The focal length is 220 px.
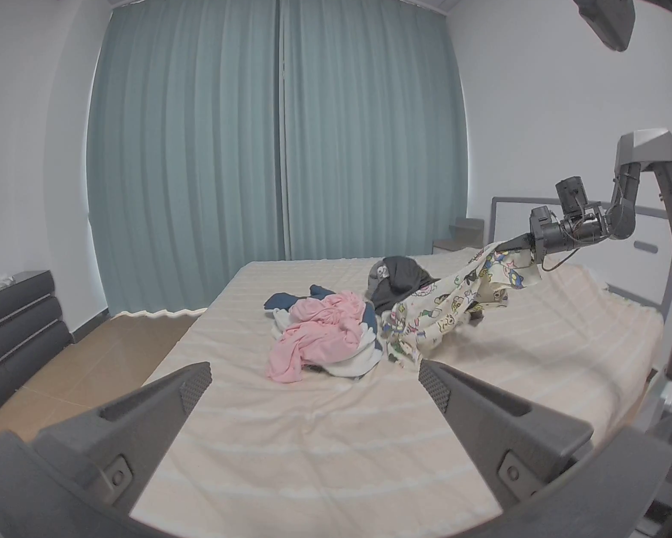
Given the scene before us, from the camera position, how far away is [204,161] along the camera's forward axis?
4.256 ft

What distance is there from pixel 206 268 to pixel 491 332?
5.671 ft

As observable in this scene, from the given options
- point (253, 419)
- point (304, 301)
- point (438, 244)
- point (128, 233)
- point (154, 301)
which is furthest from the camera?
point (438, 244)

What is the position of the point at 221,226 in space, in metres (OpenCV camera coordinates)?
(-0.836, -0.306, 1.471)

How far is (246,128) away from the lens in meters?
1.306

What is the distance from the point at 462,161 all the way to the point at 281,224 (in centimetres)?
178.3

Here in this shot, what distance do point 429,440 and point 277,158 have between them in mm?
1651

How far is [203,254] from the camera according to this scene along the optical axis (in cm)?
147.6

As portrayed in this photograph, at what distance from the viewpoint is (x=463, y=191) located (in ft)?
6.312

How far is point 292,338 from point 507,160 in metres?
2.007

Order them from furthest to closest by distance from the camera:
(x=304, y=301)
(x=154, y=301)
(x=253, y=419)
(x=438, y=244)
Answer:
(x=438, y=244)
(x=154, y=301)
(x=304, y=301)
(x=253, y=419)

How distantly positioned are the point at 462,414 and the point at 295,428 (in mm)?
370

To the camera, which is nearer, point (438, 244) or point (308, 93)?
point (308, 93)

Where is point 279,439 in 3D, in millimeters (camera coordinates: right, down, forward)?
(-88, 288, 313)

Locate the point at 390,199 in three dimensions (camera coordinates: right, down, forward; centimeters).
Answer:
(45.5, -56.5, 175.4)

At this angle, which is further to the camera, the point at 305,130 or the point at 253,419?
the point at 305,130

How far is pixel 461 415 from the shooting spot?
69 mm

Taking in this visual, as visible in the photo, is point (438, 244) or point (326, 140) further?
point (438, 244)

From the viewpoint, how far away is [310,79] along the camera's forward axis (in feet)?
4.334

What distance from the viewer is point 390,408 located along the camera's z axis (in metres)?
0.385

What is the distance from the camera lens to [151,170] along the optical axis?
1.193m

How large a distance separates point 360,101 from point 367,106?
0.222 feet

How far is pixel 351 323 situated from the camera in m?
0.466
